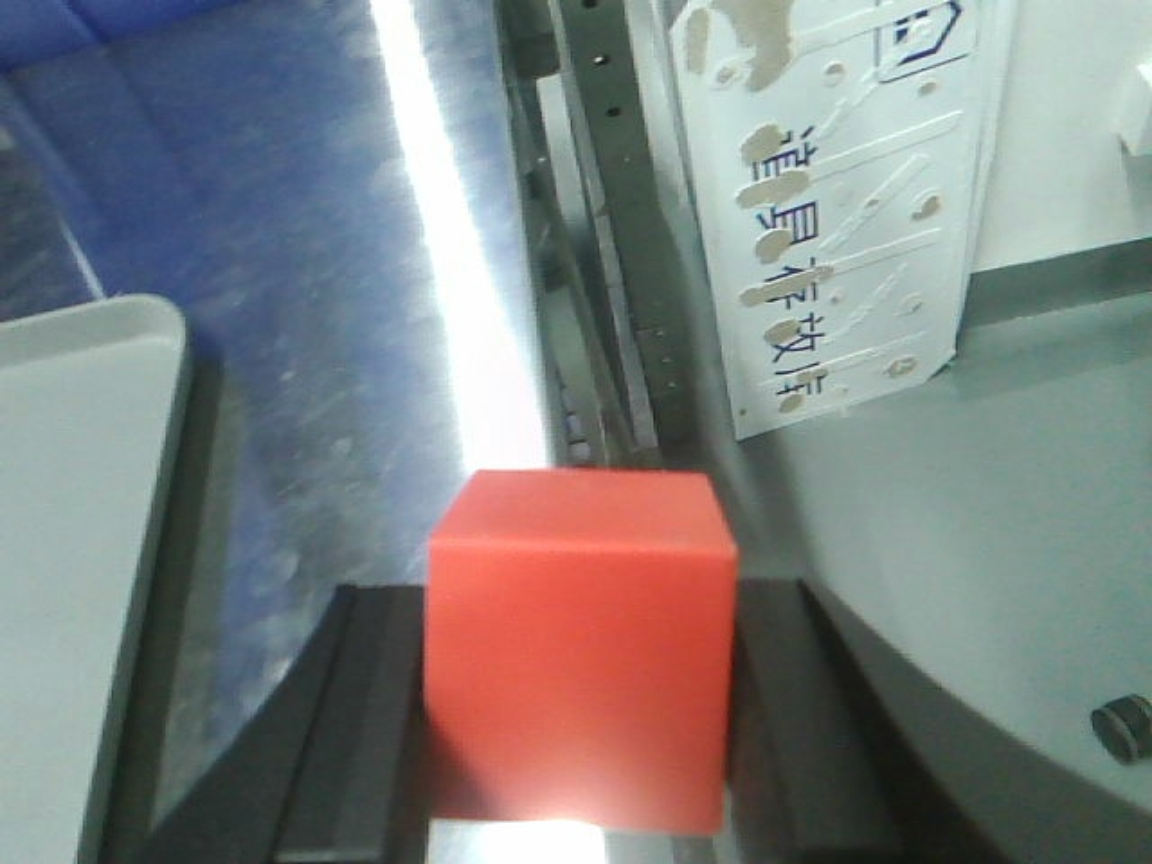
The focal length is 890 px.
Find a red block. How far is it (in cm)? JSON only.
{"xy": [582, 585], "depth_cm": 9.4}
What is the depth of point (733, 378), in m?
1.113
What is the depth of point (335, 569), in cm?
27.6
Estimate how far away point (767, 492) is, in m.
1.169
